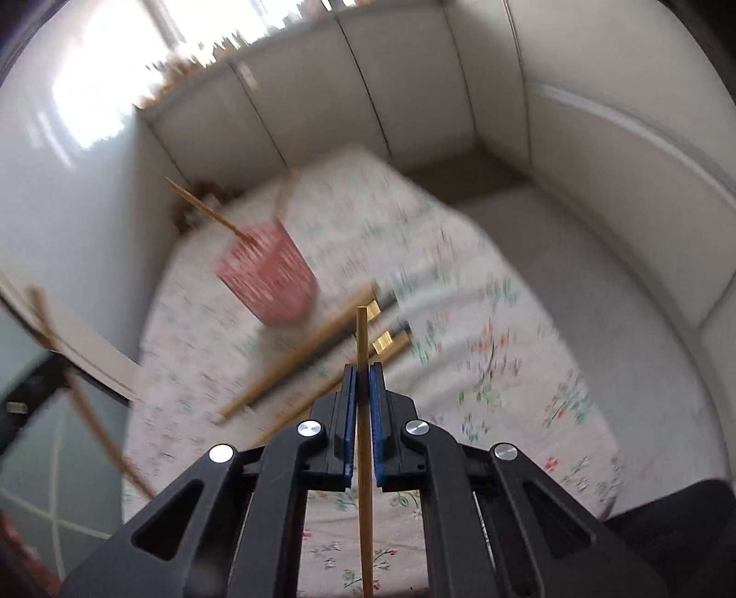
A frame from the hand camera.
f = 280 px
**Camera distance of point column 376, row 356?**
Measured from the camera, point column 376, row 356 is 26.9 centimeters away.

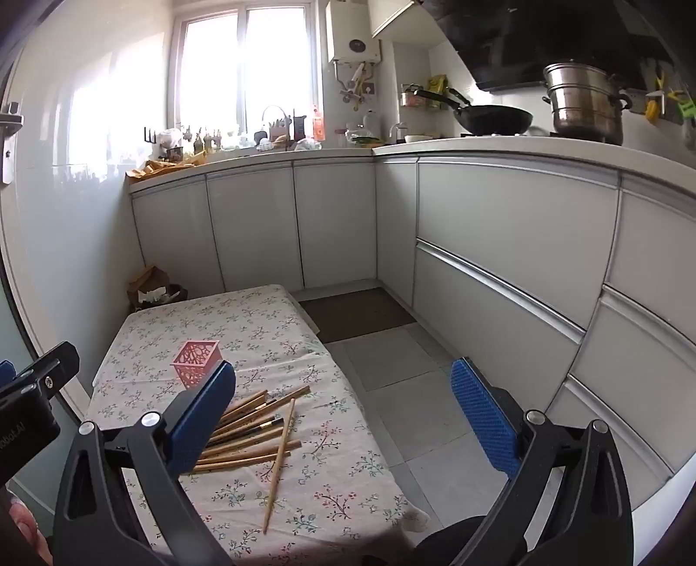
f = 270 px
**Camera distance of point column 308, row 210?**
Measured from the camera, point column 308, row 210 is 121.6 centimeters away.

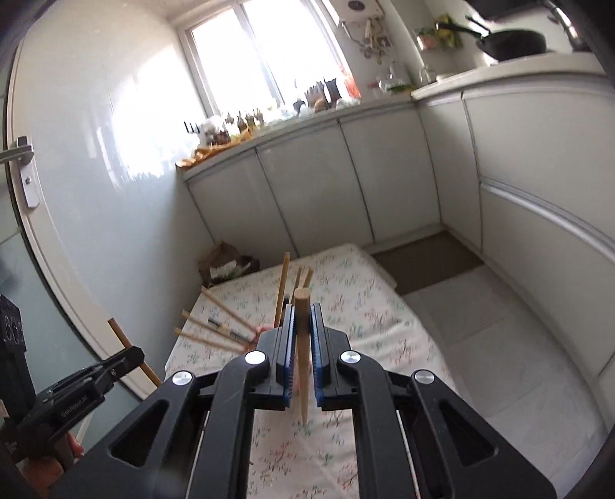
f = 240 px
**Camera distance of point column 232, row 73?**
Measured from the camera, point column 232, row 73 is 134.3 centimeters away.

